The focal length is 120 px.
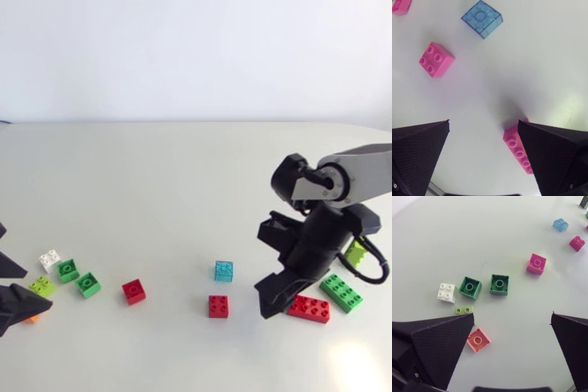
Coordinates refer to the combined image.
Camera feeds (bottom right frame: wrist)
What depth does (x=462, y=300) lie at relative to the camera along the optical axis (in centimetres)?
23.2

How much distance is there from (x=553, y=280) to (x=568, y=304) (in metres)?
0.059

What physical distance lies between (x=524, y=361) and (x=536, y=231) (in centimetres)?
29.3

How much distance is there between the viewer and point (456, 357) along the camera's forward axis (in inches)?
3.45

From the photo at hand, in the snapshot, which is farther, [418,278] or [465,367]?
[418,278]

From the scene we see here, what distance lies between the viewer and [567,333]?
0.072 m

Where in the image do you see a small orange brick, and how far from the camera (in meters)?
[478, 340], 0.191 meters

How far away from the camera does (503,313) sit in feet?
0.712

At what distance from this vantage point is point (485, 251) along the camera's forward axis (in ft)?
0.848

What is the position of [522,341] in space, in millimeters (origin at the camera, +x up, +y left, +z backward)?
(-83, -54, -200)

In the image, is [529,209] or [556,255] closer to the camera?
[556,255]

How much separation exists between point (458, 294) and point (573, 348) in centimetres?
21.1

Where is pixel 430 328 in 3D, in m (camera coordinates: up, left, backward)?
(-0.019, 0.034, -0.062)

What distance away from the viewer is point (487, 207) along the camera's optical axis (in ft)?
1.014

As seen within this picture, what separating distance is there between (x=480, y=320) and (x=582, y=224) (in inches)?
16.28

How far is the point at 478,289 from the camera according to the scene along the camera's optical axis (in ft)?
0.709

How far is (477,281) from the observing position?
0.216 m

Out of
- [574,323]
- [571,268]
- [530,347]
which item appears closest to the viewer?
[574,323]
